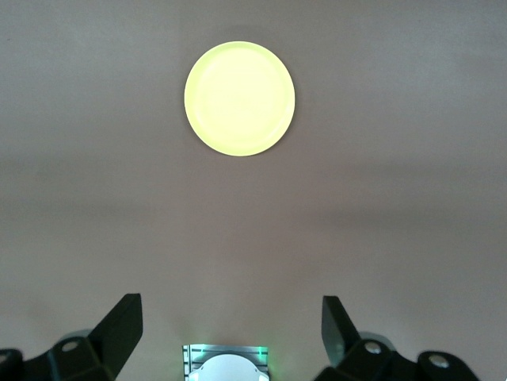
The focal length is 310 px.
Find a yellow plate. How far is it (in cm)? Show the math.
Pixel: (240, 98)
Edge pixels: (239, 41), (239, 155)
Apparent span = 155 − 41 = 114 px
Actual span ≈ 18.6 cm
Depth = focal length × actual span ÷ apparent span = 310 × 18.6 ÷ 114 = 50.6 cm
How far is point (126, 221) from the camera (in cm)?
59.8
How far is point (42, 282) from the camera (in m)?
0.643
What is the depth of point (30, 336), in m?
0.686
